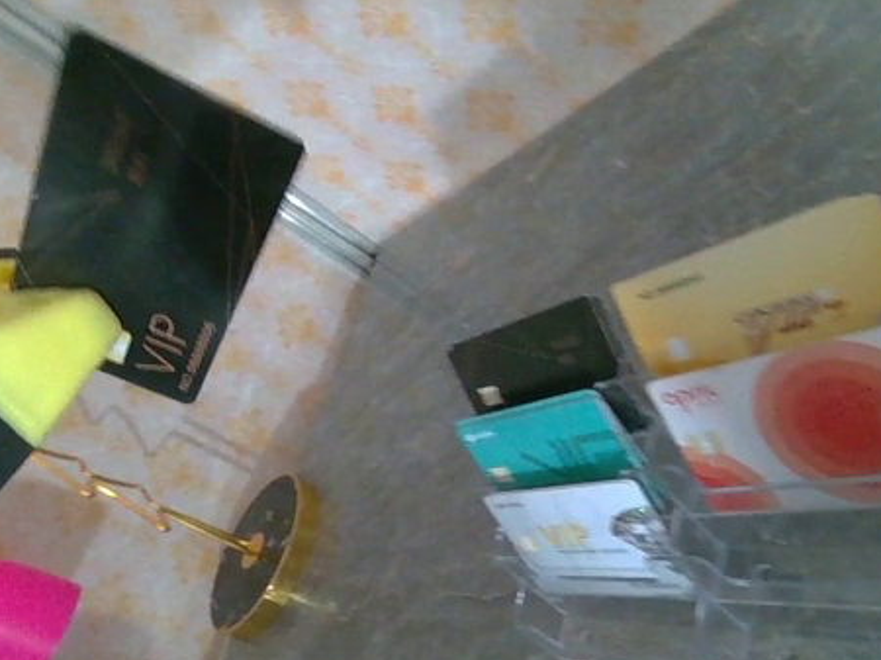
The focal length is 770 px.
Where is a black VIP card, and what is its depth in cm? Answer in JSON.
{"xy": [163, 218], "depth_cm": 18.1}
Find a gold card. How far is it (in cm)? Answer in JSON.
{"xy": [760, 288], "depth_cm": 23.1}
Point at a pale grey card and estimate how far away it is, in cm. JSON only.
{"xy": [584, 527], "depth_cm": 31.0}
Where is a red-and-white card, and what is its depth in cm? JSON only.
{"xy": [819, 416], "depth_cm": 22.4}
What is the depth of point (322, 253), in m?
0.92
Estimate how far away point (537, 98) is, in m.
0.65
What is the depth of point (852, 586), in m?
0.27
